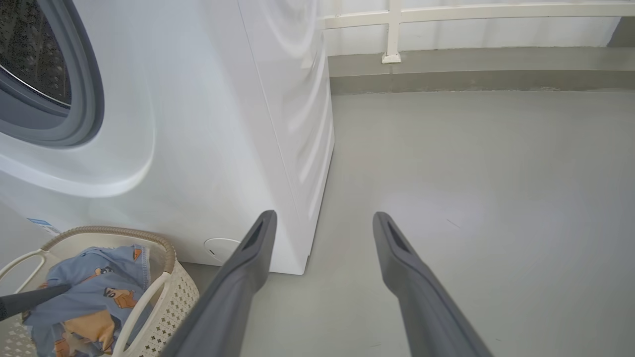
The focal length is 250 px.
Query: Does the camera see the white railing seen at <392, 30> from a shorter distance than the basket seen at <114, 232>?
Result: no
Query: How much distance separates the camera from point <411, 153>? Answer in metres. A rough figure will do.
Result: 0.62 metres or so.
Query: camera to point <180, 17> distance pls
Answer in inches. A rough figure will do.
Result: 6 inches from the camera.
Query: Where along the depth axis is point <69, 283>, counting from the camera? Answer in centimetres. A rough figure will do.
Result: Estimated at 30 centimetres.
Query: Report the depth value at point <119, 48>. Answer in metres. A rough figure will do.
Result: Estimated at 0.19 metres.
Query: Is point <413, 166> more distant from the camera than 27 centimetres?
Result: yes
